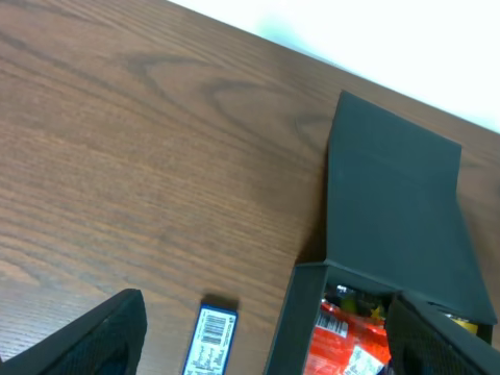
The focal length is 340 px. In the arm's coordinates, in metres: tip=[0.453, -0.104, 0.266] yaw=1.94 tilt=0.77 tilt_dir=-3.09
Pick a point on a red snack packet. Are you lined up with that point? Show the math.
Red snack packet: at (348, 350)
Going straight down, the gripper lands at: (184, 285)
Offset right in the picture ≈ 0.149 m
Offset up in the picture ≈ -0.056 m
Picture right, in the arm's axes = (cos(yaw), sin(yaw)) = (cos(1.94), sin(1.94)) = (-0.361, 0.933)
Picture up, in the arm's axes = (-sin(yaw), cos(yaw)) = (-0.933, -0.361)
Move = offset right * picture right + offset up * picture up = 0.149 * (-0.361, 0.933) + (-0.056) * (-0.933, -0.361) = (-0.002, 0.159) m
New position = tip + move = (0.453, -0.104) + (-0.002, 0.159) = (0.451, 0.055) m
Length of the move = sqrt((-0.002)^2 + 0.159^2) = 0.159 m
Lined up (within 0.02 m)? 0.159 >= 0.02, so no
